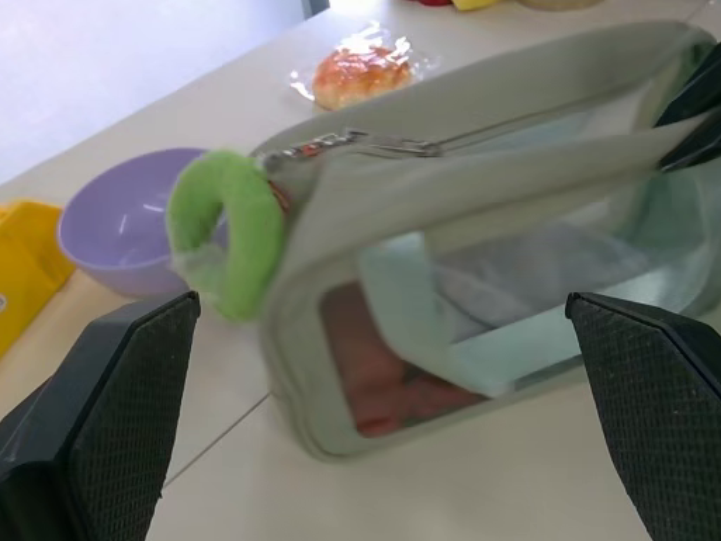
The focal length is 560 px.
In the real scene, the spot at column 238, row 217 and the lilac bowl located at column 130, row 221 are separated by 9.6 inches, point to point.
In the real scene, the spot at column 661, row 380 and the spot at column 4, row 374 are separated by 16.2 inches, point to point.
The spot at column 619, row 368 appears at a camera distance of 3.5 inches.
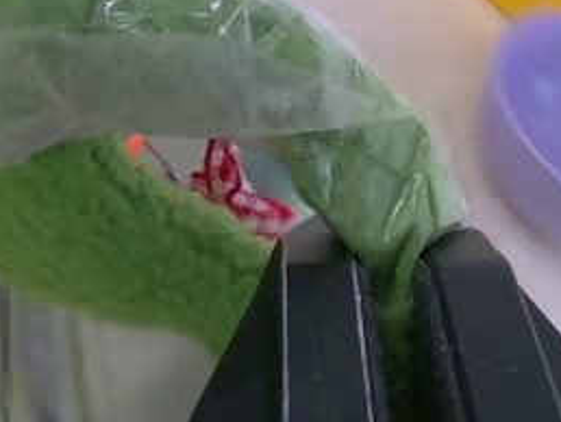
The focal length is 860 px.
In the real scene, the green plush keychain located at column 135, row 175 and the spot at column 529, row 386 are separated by 1.9 inches, point to point.
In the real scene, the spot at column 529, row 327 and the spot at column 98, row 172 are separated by 1.9 inches, point to point.
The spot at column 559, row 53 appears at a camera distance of 17.9 inches.
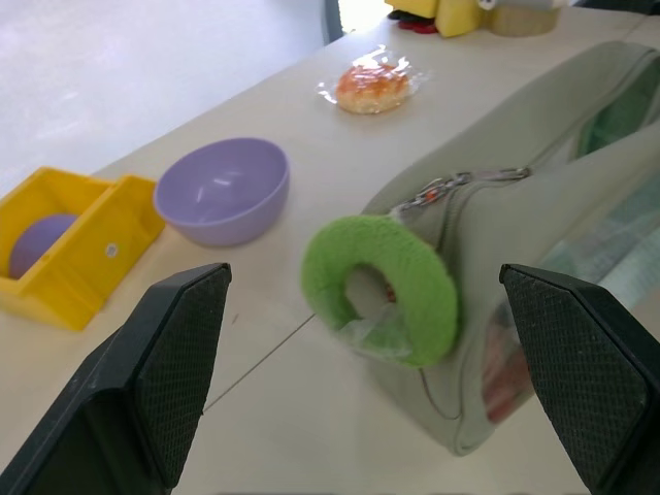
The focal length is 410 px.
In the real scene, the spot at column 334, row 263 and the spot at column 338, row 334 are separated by 1.4 inches, point to point.
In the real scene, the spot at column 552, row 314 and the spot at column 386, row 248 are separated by 3.3 inches, point to point.
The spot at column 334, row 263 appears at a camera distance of 7.0 inches.
